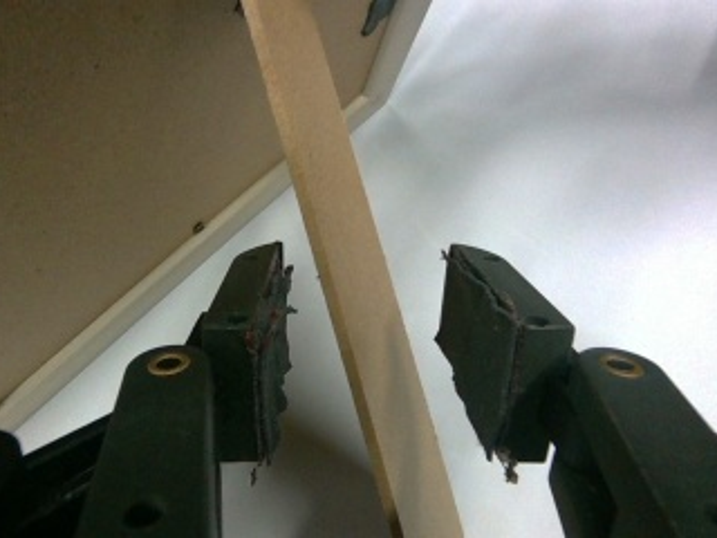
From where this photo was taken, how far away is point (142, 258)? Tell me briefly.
The camera depth at point (142, 258) is 0.182 m.
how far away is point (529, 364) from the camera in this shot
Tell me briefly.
The camera's distance to point (529, 364) comes out to 0.074 m.
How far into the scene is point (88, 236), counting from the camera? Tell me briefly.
Point (88, 236) is at a depth of 0.146 m.
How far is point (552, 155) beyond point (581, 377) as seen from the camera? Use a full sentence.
From the viewpoint, point (552, 155) is farther than point (581, 377) by approximately 0.165 m.
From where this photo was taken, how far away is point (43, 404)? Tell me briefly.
The camera depth at point (43, 404) is 0.185 m.
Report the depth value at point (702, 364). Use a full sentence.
Seen from the camera, point (702, 364) lies at a depth of 0.180 m.
